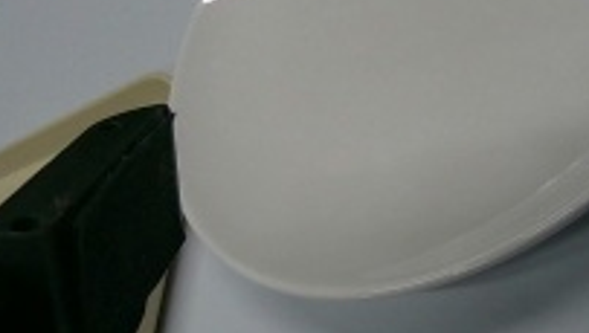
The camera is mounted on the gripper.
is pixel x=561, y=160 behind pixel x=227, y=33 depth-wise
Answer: no
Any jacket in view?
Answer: no
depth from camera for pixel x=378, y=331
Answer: 15.5 centimeters or so.
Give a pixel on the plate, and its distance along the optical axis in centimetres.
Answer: x=488, y=15, 16.2 centimeters
